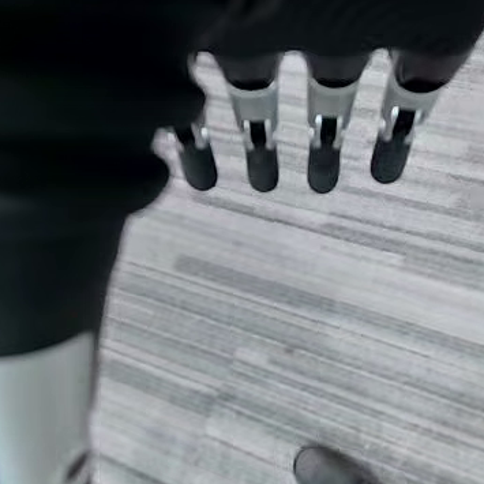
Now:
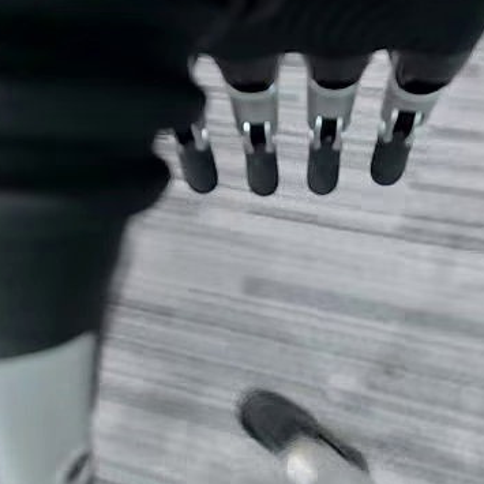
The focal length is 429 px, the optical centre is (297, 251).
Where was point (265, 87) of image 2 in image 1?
on the gripper
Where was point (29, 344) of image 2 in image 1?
on the gripper
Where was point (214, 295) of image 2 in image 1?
[156, 267]
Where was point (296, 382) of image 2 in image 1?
[211, 350]
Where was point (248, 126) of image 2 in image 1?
on the gripper
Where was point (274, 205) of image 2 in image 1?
[222, 195]
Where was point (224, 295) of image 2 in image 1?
[164, 268]
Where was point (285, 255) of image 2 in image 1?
[222, 239]
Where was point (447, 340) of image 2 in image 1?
[349, 326]
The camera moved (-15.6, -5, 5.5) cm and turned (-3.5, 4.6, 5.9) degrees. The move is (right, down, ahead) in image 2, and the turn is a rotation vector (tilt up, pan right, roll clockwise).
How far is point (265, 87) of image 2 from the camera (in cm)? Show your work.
Match in image 1: it moves with the camera, so can't triangulate
Estimated depth ≈ 14.0 cm
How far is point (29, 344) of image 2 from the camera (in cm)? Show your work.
Match in image 1: it moves with the camera, so can't triangulate
Estimated depth ≈ 6.3 cm
